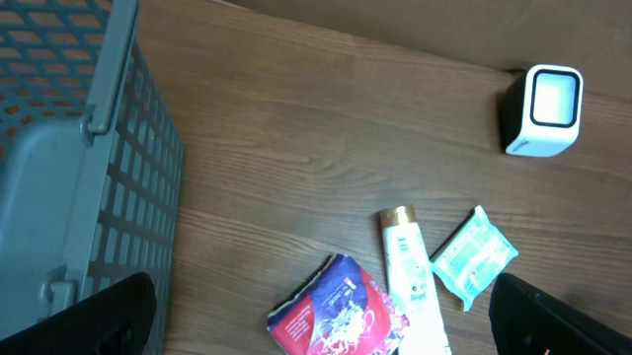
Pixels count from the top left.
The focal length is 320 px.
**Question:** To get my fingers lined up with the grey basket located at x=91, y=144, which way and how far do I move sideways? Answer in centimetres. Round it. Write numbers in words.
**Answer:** fourteen centimetres to the left

